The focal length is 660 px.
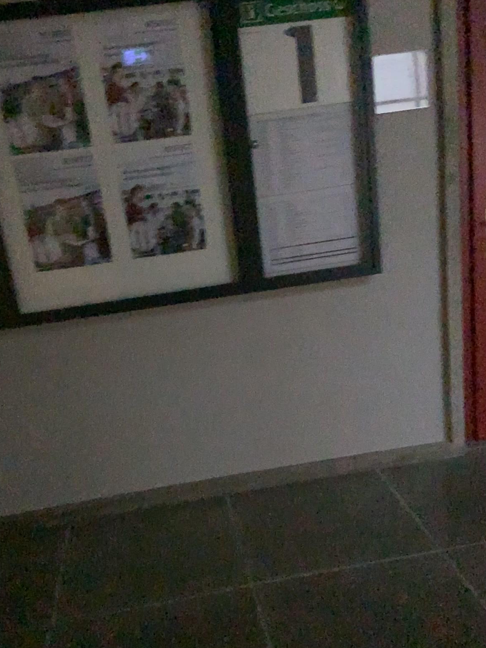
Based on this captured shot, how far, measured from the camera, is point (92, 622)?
212cm

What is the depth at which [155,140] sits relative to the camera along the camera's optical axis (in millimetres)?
2519

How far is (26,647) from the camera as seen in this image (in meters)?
2.03

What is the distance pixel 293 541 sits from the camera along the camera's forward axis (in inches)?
97.1

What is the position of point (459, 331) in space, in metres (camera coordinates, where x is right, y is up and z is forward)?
(0.97, -0.03, 2.99)

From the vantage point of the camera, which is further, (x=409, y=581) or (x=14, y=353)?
(x=14, y=353)

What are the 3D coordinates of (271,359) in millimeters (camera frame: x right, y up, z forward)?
(120, -151, 2812)

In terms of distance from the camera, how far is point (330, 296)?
2787 mm

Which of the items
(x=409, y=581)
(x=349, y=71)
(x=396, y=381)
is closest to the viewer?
(x=409, y=581)

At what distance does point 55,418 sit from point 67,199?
89 cm

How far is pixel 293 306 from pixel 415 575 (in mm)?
1137

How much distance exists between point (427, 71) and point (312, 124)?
0.50 m

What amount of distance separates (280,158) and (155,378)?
102 centimetres

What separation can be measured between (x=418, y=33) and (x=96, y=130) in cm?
128

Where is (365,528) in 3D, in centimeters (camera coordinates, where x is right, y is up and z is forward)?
(46, -77, 249)

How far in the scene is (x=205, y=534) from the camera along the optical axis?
8.43 ft

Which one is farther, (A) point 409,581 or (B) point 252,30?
(B) point 252,30

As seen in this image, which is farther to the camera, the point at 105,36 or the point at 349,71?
the point at 349,71

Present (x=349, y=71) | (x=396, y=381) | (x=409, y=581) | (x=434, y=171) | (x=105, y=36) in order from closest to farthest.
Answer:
(x=409, y=581), (x=105, y=36), (x=349, y=71), (x=434, y=171), (x=396, y=381)

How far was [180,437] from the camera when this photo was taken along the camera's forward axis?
2823 millimetres

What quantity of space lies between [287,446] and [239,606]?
34.6 inches

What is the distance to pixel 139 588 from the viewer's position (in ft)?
7.48

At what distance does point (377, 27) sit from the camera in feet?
8.38
